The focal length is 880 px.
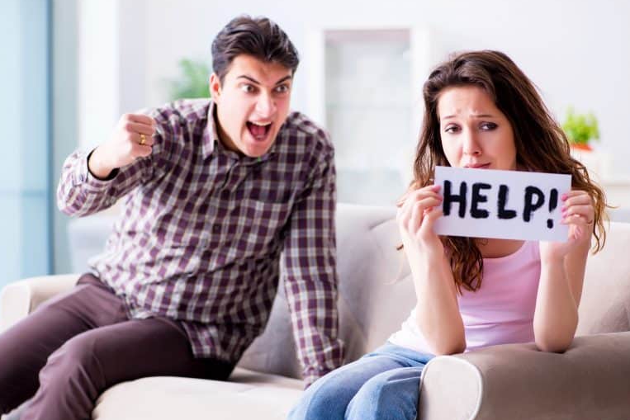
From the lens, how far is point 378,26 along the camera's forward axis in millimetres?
5369

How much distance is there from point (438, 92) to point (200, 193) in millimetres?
708

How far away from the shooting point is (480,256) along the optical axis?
1.56 meters

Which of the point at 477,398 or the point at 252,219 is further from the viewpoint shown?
the point at 252,219

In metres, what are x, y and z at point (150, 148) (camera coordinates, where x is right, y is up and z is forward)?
(-0.35, 0.13, 1.86)

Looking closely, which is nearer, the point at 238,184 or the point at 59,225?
the point at 238,184

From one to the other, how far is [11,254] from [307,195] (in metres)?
2.22

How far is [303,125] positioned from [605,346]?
3.27ft

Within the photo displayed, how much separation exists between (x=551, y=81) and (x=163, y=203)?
393 cm

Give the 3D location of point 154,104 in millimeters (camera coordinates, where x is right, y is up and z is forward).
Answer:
(-1022, 674, 5601)

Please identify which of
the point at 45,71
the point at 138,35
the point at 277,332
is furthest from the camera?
the point at 138,35

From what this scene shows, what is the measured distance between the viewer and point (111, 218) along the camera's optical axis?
108 inches

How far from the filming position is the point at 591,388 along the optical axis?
1.33 m

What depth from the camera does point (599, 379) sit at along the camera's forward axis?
4.40ft

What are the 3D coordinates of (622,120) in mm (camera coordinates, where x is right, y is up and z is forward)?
(1895, 554, 5404)

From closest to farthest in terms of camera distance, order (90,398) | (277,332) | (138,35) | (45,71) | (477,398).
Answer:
(477,398), (90,398), (277,332), (45,71), (138,35)

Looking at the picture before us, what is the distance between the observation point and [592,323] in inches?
67.3

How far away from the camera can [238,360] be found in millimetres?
2154

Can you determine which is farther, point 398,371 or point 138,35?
point 138,35

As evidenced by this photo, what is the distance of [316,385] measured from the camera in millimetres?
1398

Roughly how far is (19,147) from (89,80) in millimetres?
794

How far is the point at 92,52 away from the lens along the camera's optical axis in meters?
4.63

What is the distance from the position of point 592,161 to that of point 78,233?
265 centimetres
